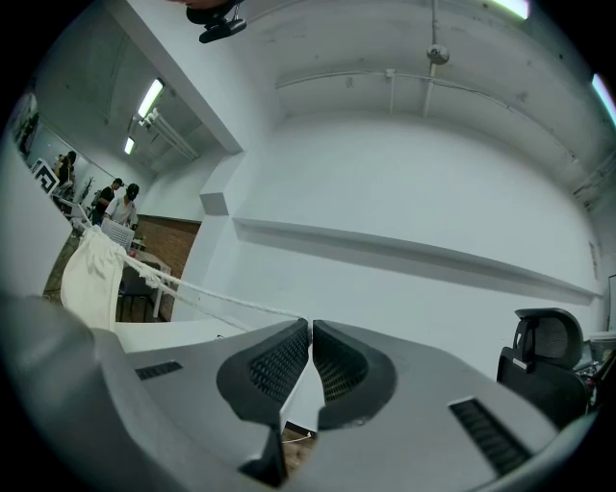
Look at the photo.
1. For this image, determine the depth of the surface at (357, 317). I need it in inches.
32.7 inches
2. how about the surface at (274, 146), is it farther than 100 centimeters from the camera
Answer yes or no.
yes
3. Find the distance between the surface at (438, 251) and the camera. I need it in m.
0.732 meters
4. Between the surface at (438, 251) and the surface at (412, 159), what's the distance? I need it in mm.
743 millimeters
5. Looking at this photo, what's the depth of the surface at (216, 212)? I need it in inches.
48.5 inches
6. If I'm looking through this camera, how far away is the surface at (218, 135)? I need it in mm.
1077 millimeters
